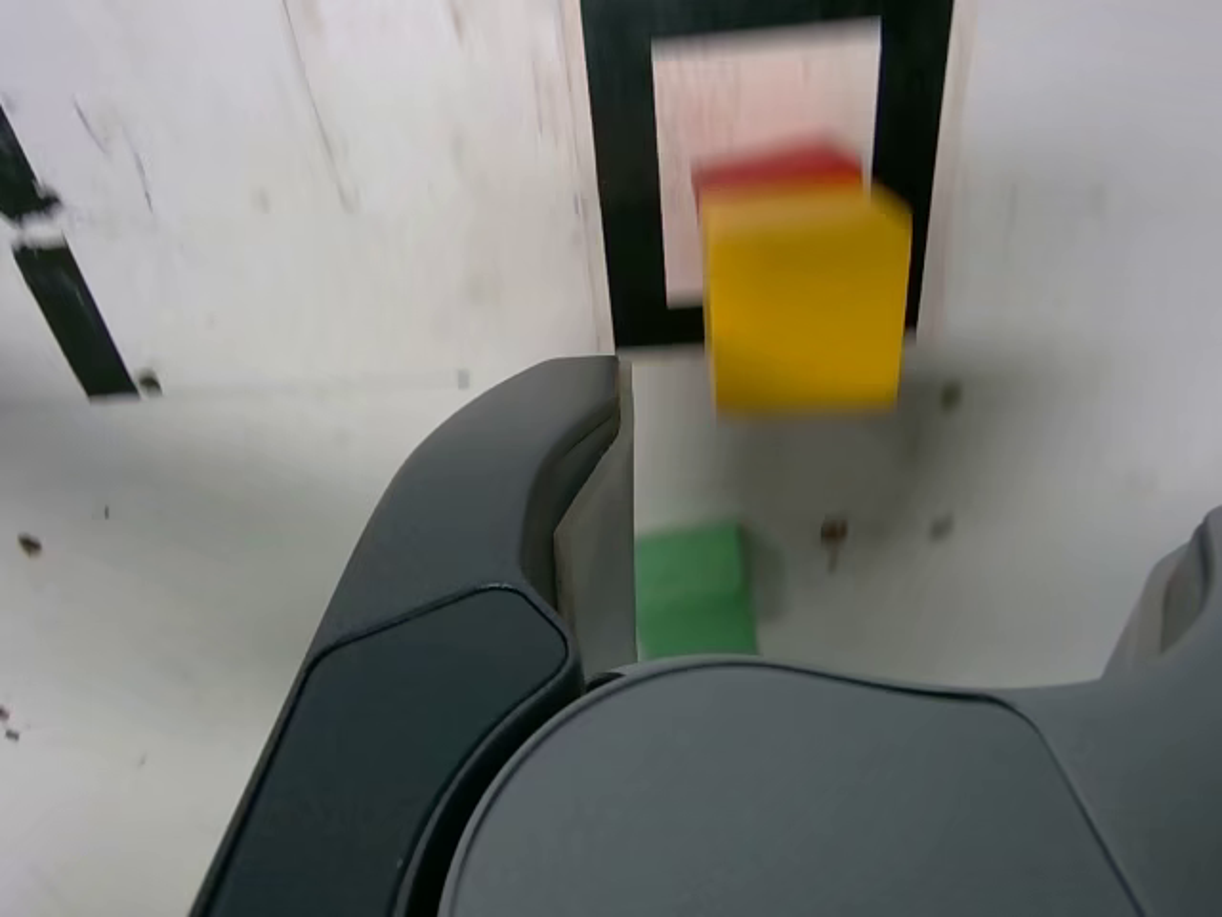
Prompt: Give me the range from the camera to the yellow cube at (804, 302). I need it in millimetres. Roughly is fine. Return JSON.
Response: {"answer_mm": 153}

